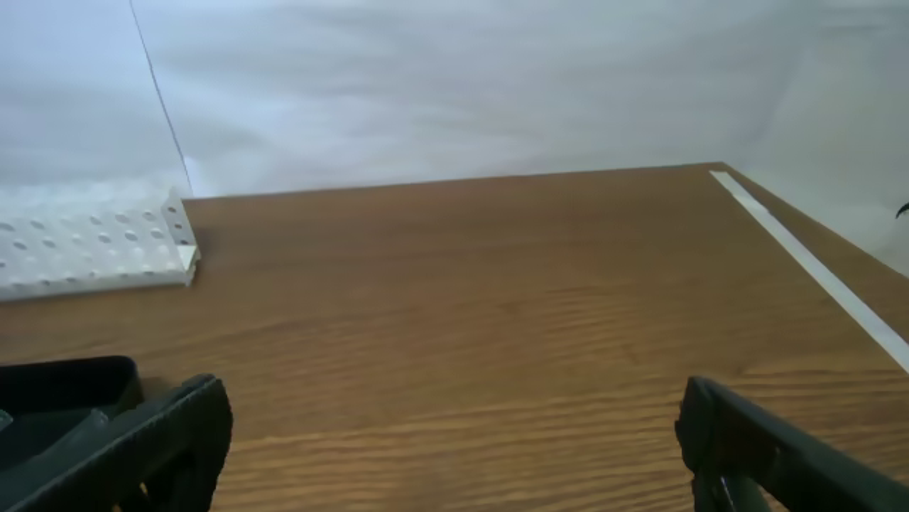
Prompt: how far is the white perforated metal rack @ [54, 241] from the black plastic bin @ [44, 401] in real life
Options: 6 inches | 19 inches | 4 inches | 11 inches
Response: 6 inches

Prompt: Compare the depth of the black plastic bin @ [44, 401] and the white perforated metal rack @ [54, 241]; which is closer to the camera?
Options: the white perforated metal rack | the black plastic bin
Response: the black plastic bin

